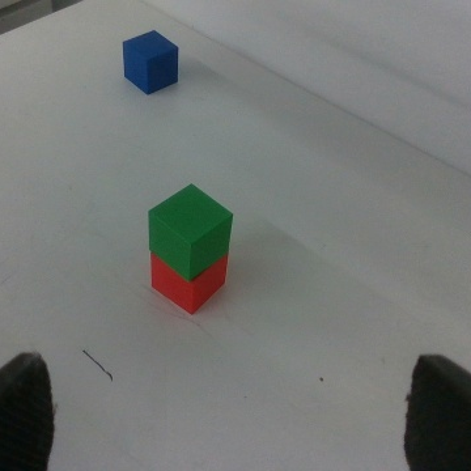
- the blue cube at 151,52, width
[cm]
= 6.6
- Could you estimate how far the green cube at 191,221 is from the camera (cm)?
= 48.2
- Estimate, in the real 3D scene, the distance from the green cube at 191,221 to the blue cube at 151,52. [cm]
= 32.8
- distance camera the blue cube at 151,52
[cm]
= 72.6
